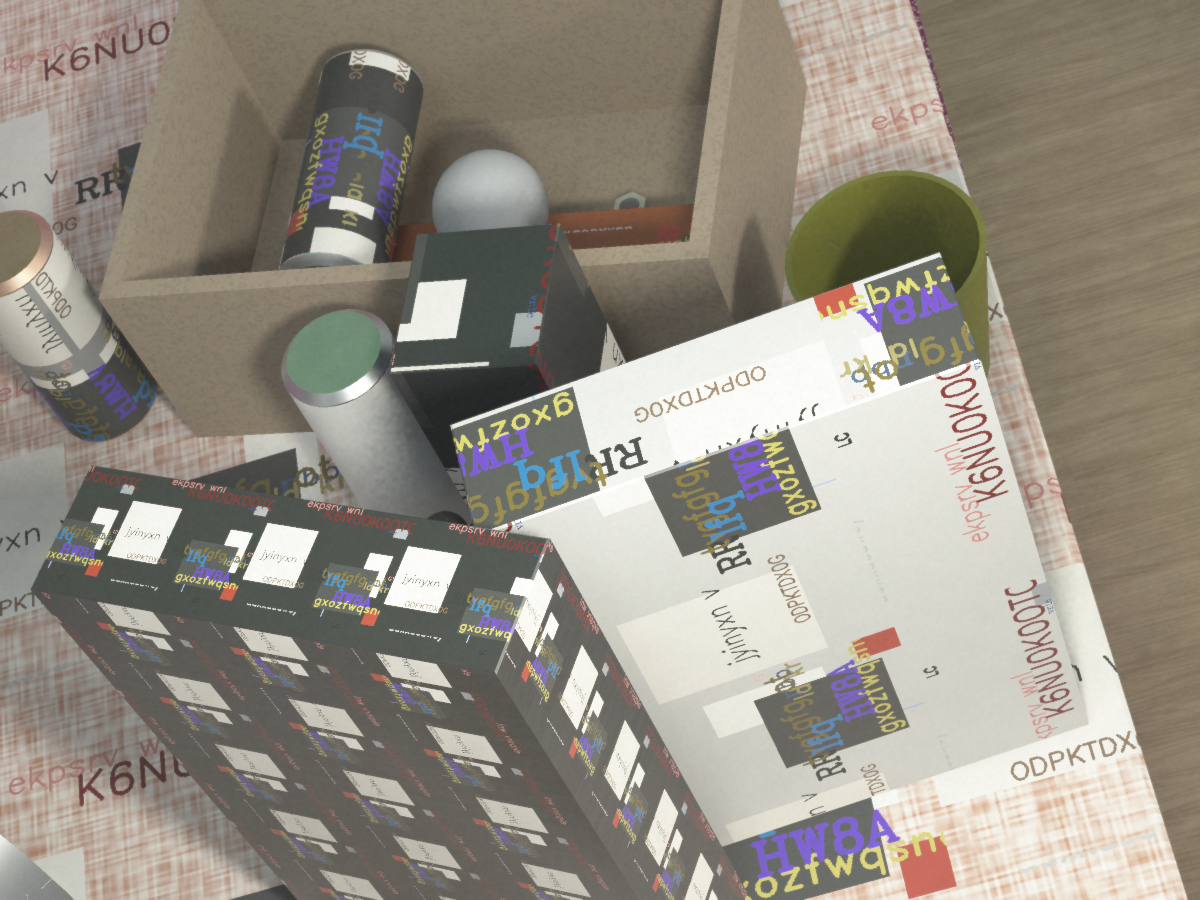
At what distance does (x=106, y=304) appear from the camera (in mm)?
1348

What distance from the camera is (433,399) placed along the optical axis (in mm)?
1204

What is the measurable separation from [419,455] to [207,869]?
0.21 metres

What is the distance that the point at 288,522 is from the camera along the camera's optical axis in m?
1.02

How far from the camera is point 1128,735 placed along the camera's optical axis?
3.947ft

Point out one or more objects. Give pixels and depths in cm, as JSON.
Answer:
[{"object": "ball", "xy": [489, 193], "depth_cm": 134.7}, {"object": "can", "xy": [366, 416], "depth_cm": 126.5}]

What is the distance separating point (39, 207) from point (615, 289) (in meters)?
0.43

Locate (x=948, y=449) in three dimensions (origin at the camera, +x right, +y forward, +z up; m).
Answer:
(0.127, 1.032, 0.000)

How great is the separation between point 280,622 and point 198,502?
0.07 m

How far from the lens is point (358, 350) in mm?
1263

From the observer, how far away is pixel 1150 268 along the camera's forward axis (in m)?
2.45

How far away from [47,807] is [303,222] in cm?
30.6

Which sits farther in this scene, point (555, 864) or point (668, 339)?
point (668, 339)

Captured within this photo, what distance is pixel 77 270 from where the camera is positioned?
1.39m

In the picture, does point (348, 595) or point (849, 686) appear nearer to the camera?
point (348, 595)

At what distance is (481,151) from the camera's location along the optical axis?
4.482 ft

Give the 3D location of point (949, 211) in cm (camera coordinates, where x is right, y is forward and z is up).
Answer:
(15.9, 128.7, 10.8)

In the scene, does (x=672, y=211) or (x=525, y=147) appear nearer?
(x=672, y=211)
